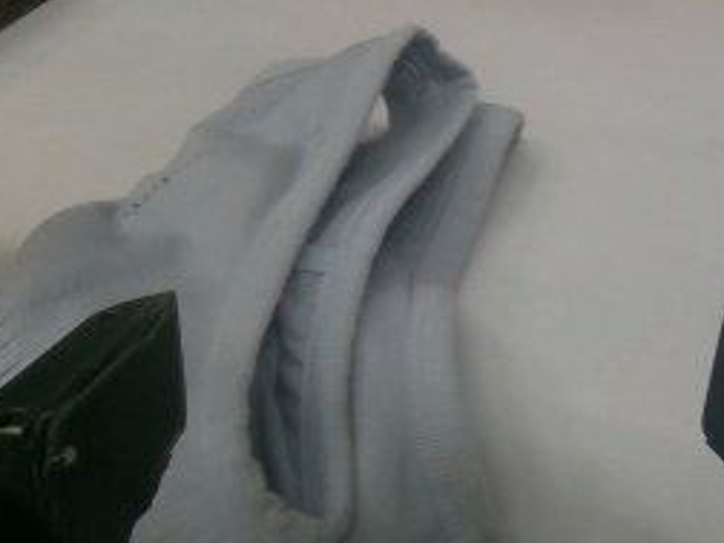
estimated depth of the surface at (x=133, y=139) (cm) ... 32.8
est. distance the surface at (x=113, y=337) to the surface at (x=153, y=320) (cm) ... 0.7
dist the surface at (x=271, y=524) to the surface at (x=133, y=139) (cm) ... 24.4
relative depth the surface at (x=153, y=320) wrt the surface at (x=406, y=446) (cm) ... -8.6
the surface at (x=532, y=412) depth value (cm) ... 19.0
